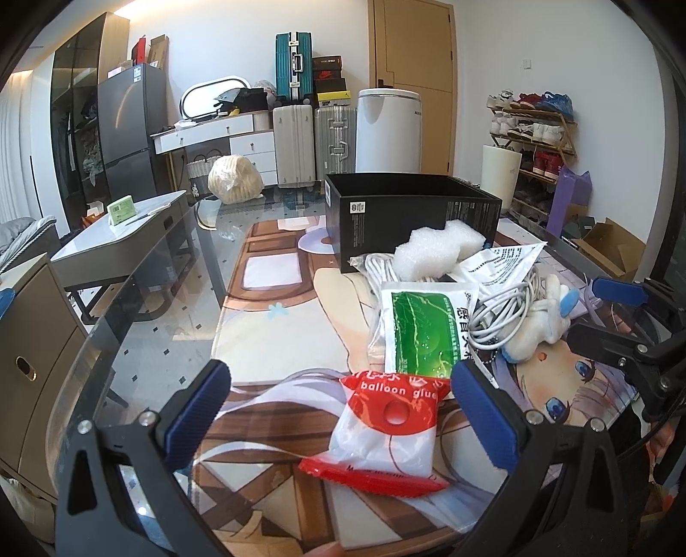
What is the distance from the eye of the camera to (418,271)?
0.191 meters

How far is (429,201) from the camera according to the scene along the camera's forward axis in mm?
223

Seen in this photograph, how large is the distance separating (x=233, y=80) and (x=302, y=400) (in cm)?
254.4

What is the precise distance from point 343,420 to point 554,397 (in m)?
0.144

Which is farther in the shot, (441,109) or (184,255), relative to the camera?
(441,109)

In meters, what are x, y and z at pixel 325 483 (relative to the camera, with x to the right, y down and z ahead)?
(-0.008, 0.093, 0.098)

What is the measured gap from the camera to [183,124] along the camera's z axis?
149.6 cm

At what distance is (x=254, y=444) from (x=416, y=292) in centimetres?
13.9

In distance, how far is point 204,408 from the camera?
0.075 m

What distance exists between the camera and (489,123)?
1741 millimetres

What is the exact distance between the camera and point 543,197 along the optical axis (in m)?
1.282

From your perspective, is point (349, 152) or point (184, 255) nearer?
point (184, 255)

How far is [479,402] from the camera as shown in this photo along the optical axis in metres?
0.079

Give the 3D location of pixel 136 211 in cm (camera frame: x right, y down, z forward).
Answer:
(-92.1, -32.9, 88.5)

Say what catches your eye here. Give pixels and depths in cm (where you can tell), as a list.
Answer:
- white foam block [442, 251]: 19.5 cm
- low grey side table [124, 231]: 69.0 cm
- glass table [141, 342]
- silvery pouch [503, 262]: 19.5 cm

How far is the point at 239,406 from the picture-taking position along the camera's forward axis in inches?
5.21

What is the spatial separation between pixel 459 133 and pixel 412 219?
2.746 meters

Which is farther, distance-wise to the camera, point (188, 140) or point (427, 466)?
point (188, 140)
